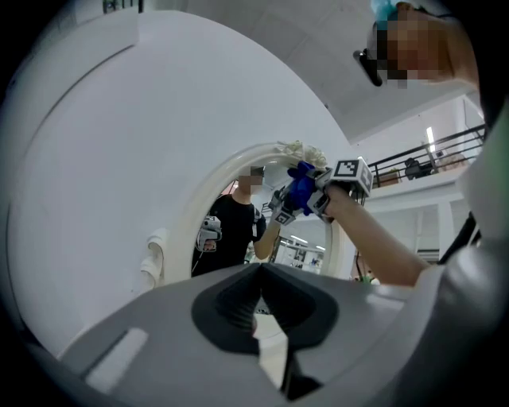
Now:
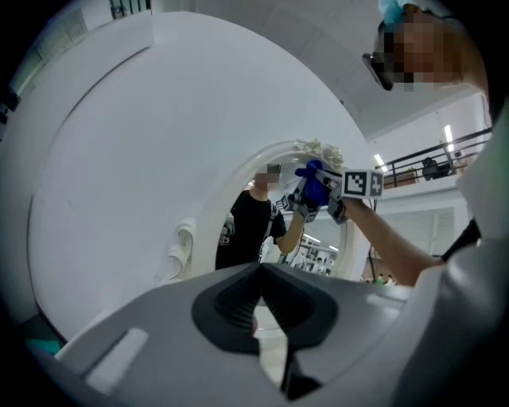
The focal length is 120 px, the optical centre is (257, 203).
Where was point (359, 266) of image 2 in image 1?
[346, 265]
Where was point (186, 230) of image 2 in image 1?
[156, 242]
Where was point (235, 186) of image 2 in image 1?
[211, 189]
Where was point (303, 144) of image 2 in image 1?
[284, 146]
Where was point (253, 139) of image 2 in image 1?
[230, 141]
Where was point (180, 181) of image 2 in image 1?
[151, 188]
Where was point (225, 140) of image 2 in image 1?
[200, 142]
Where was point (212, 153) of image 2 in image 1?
[185, 156]
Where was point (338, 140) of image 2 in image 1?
[321, 142]
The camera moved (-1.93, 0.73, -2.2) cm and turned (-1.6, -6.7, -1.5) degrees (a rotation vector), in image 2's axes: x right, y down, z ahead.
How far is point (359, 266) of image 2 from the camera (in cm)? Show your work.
In image 1: (346, 265)
Lens distortion: too large to triangulate
Estimated depth ≈ 43.8 cm
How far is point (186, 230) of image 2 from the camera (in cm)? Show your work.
In image 1: (156, 242)
Lens distortion: too large to triangulate
Estimated depth ≈ 22.0 cm
